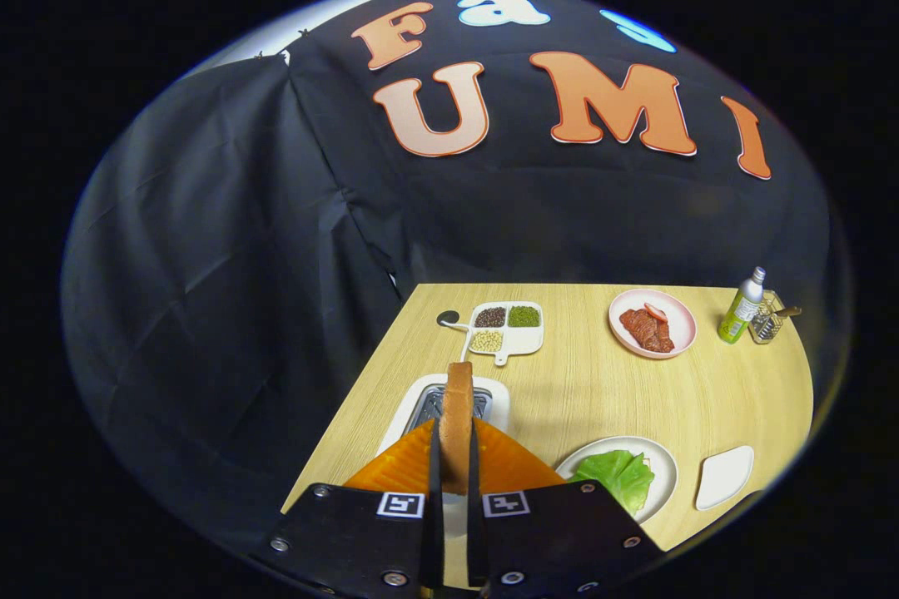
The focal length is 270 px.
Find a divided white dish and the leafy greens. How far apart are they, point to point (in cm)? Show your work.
Divided white dish: at (527, 340), depth ~ 50.8 cm
Leafy greens: at (618, 476), depth ~ 25.0 cm
Offset in the image plane ~ 20.7 cm
Depth offset = 50.8 - 25.0 = 25.8 cm
Distance = sqrt(offset in the image plane**2 + depth offset**2) = sqrt(20.7**2 + 25.8**2) = 33.1 cm
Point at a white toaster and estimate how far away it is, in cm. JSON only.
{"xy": [498, 394], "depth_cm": 26.3}
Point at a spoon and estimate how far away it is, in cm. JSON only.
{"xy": [454, 323], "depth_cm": 61.3}
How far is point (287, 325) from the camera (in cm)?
72.3
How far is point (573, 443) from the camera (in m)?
0.33
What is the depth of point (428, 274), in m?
1.04
